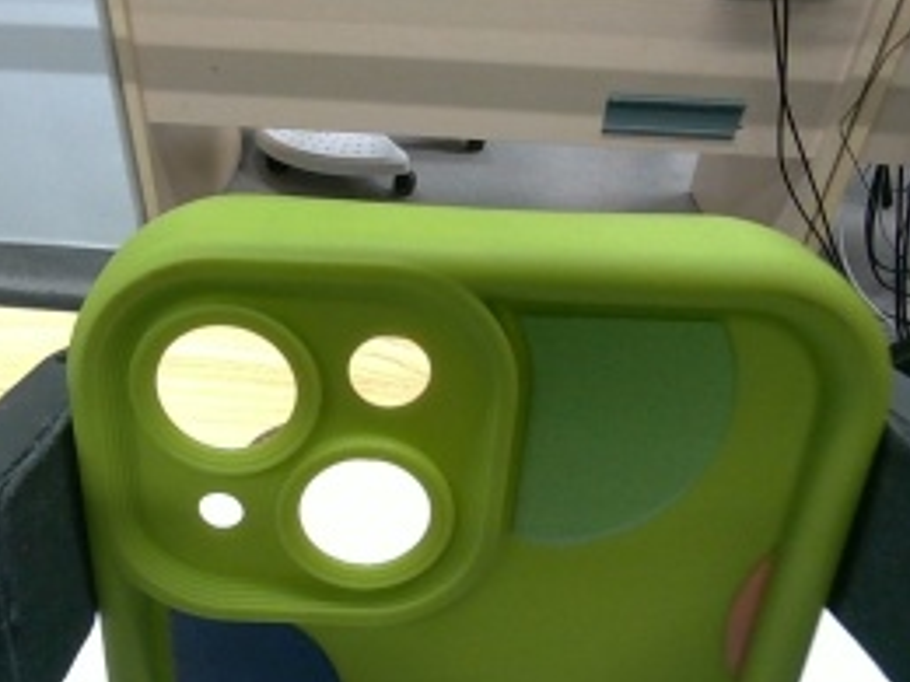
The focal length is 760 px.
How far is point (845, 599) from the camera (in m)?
0.083
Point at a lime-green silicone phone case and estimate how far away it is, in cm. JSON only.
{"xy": [631, 442], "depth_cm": 7.6}
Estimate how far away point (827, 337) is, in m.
0.069
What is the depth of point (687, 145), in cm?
124.4
